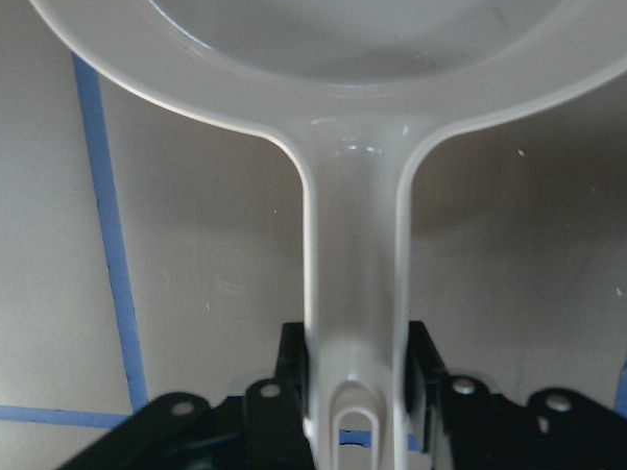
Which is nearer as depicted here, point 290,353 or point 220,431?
point 220,431

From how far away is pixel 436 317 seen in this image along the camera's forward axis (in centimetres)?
21.9

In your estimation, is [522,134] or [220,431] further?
[522,134]

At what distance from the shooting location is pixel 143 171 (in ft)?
0.70

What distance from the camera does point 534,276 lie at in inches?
8.19

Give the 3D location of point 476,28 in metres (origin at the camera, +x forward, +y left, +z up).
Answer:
(0.173, -0.058, 0.073)

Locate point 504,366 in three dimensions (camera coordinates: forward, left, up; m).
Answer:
(0.223, -0.088, -0.061)

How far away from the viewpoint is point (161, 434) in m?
0.09

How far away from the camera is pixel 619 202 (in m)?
0.20

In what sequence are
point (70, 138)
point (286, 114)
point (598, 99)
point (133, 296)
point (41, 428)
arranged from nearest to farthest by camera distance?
point (286, 114) → point (598, 99) → point (70, 138) → point (133, 296) → point (41, 428)

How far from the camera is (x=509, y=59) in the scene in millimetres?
170

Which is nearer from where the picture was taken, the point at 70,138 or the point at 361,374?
the point at 361,374

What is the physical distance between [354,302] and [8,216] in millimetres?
172

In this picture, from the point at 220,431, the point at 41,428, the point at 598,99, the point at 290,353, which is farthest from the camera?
the point at 41,428

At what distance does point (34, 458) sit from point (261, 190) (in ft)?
0.68

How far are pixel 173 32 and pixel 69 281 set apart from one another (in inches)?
5.06

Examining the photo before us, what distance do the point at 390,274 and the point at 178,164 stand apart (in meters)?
0.11

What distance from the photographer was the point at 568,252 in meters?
0.20

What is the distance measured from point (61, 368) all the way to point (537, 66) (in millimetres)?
255

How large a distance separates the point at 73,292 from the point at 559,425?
0.21 meters

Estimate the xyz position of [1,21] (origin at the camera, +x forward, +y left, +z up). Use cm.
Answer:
(19.9, 12.6, 8.7)

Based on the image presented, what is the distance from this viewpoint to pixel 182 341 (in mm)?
237

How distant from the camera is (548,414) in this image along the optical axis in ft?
0.33
